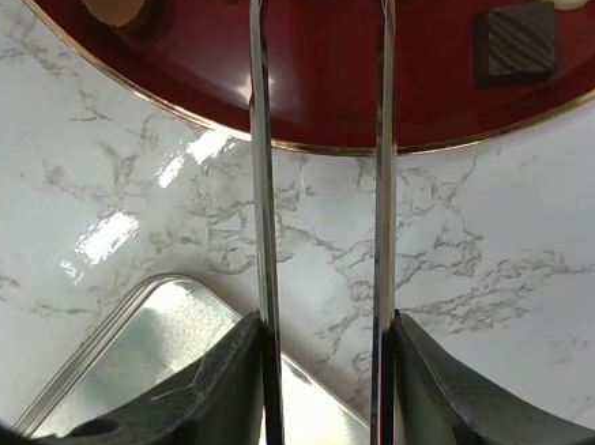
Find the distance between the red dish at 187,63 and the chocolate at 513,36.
11 cm.

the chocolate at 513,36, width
3 cm.

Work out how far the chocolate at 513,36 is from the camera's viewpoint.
18 cm.

